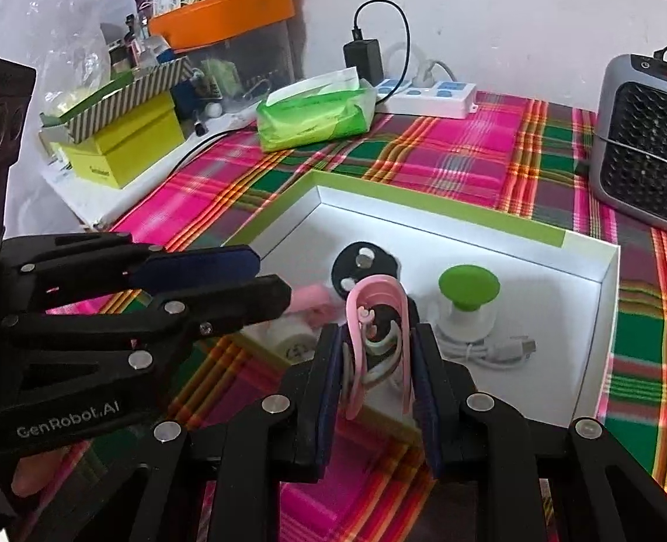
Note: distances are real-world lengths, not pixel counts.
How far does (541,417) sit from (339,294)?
0.446ft

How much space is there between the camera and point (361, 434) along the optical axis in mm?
171

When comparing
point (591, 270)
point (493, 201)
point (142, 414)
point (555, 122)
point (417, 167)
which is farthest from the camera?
point (555, 122)

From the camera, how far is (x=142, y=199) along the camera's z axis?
42.1 centimetres

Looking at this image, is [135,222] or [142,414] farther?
[135,222]

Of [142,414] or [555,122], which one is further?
[555,122]

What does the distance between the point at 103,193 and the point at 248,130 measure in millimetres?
255

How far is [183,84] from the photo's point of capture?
1.894 feet

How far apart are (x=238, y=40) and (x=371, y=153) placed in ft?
1.181

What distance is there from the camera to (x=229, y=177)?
390mm

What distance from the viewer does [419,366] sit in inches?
3.93

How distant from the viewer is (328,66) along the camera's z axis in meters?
0.614

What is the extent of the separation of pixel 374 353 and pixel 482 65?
512mm

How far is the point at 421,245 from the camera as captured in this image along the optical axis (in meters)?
0.252

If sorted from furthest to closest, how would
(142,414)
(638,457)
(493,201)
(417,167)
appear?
(417,167)
(493,201)
(638,457)
(142,414)

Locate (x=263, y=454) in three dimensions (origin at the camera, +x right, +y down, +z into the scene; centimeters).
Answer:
(-1.5, 3.8, 6.7)

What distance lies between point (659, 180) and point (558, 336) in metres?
0.156

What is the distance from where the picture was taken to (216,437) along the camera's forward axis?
0.076 metres

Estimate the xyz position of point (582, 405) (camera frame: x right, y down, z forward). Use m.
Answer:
(0.119, 0.069, 0.136)

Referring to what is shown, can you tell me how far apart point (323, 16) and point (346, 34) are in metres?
0.061

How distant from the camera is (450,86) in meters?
0.413

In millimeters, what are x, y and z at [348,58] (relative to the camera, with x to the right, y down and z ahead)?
(15, -288, 427)

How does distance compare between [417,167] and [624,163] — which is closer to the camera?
[624,163]
